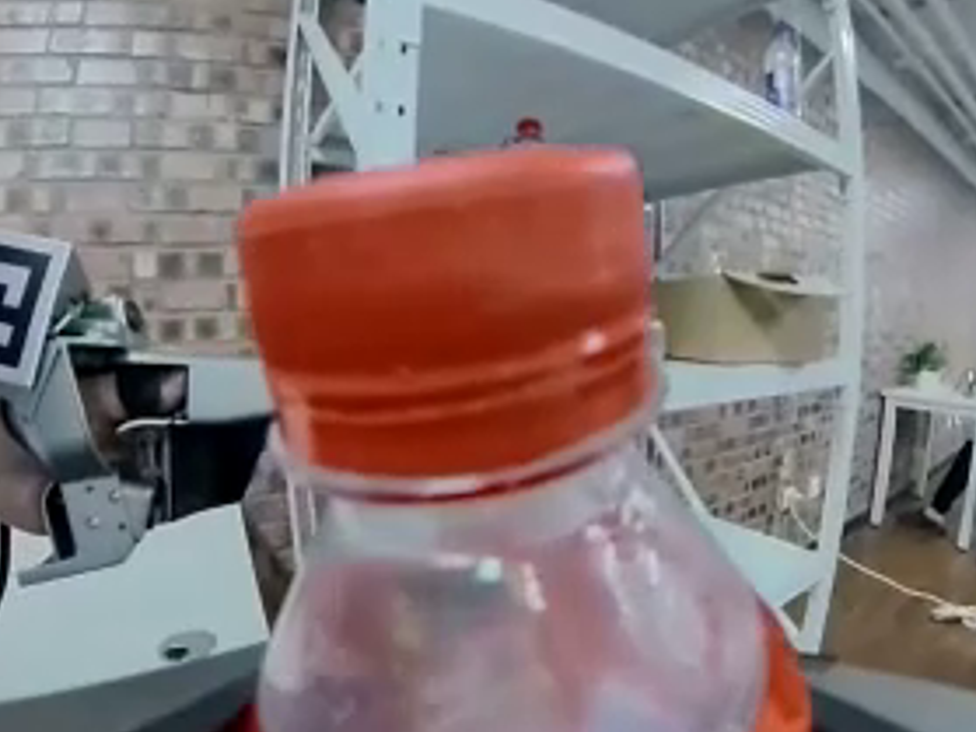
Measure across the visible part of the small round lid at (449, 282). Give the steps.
Actual size ≈ 3.8 cm
Opposite edges: (433, 163), (477, 472)
Size in the image = √((477 - 433)² + (472 - 163)²) = 312 px
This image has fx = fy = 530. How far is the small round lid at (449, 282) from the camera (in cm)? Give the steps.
Depth = focal length × actual size / size in the image = 530 × 3.8 / 312 = 6.5 cm
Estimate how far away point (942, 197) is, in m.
3.161
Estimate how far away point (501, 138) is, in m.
0.941
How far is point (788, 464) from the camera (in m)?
2.066
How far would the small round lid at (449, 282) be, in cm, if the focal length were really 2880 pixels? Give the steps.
Depth = focal length × actual size / size in the image = 2880 × 3.8 / 312 = 35.1 cm
